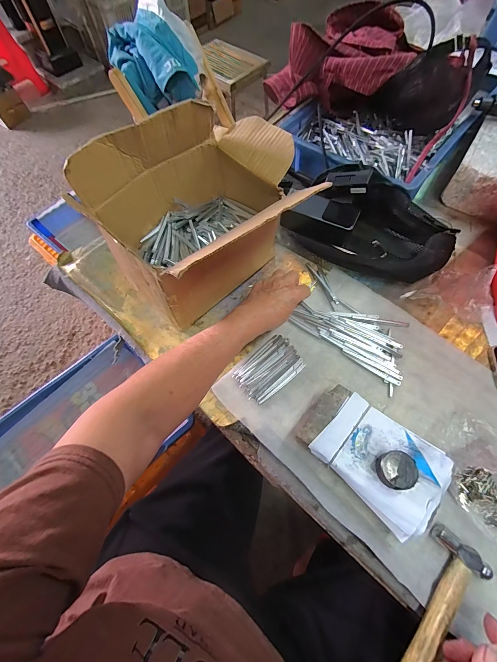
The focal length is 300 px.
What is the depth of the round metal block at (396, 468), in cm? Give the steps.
Endpoints: (375, 471), (418, 471)
Actual size ~ 4.9 cm
Size in the image = 418 - 375 = 43 px
Distance from the camera = focal length * actual size / size in the image = 300 * 4.9 / 43 = 34.2 cm
